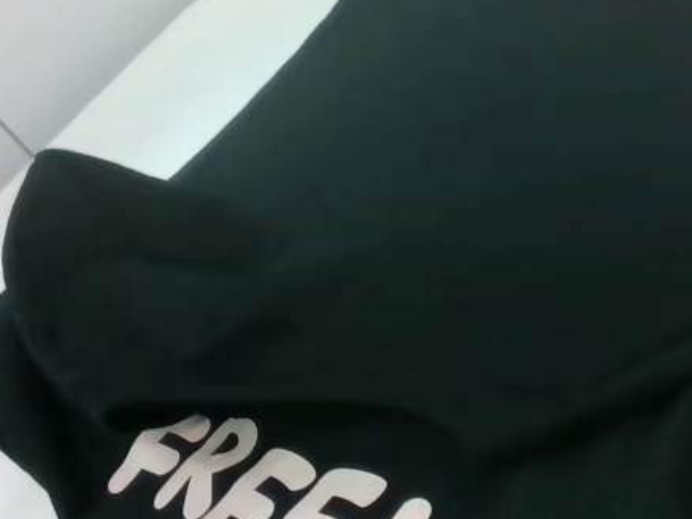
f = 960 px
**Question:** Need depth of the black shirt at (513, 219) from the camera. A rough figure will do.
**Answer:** I'd estimate 40 cm.

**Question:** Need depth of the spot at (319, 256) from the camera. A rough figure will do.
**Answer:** I'd estimate 47 cm.

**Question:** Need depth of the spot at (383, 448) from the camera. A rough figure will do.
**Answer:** I'd estimate 35 cm.

